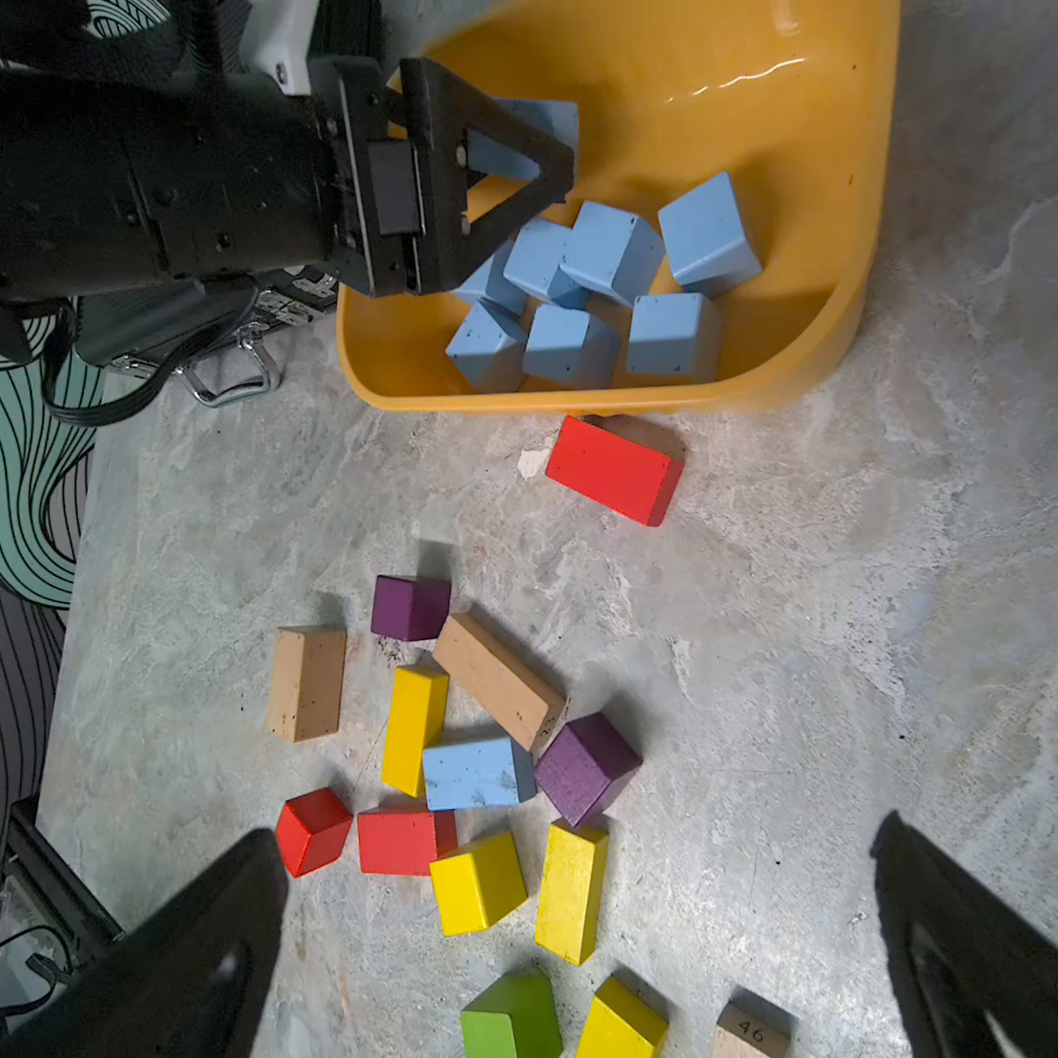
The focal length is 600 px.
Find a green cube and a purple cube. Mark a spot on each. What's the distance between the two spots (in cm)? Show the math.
Green cube: at (511, 1023), depth ≈ 25.6 cm
Purple cube: at (582, 773), depth ≈ 24.5 cm
Gap across the image ≈ 10.9 cm
Depth gap = 25.6 − 24.5 = 1.1 cm
Straight-line distance = √(gap across the image² + depth gap²) = √(10.9² + 1.1²) = 11.0 cm
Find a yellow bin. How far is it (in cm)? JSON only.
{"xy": [705, 85], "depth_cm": 27.2}
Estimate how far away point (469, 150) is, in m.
0.223
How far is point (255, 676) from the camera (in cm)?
41.3
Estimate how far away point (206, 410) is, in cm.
48.3
